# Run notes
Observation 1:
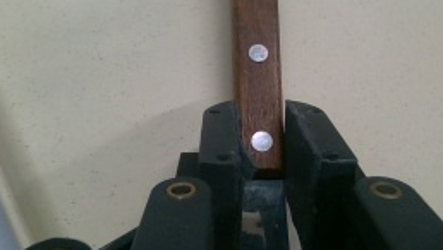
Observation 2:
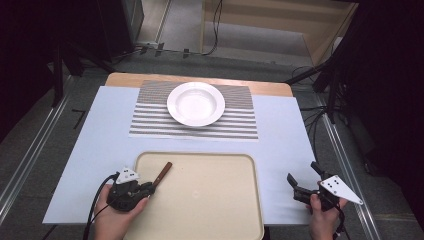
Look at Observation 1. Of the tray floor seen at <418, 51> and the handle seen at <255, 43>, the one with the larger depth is the tray floor.
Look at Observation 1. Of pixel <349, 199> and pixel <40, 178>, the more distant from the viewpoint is pixel <40, 178>.
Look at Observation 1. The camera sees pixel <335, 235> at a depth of 7.8 cm.
